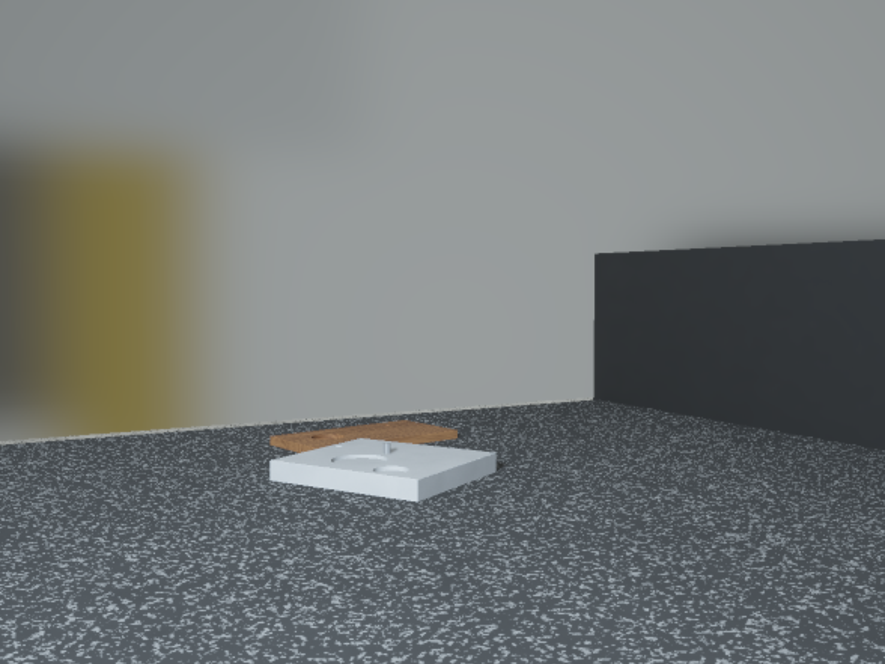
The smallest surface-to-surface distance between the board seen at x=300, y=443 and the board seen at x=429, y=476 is 17 mm.
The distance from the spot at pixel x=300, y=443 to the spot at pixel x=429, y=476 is 247 mm.
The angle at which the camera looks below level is 3 degrees.
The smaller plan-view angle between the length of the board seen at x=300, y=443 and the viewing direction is 51 degrees.
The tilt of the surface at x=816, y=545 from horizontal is 0 degrees.
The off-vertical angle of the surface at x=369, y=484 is 0 degrees.
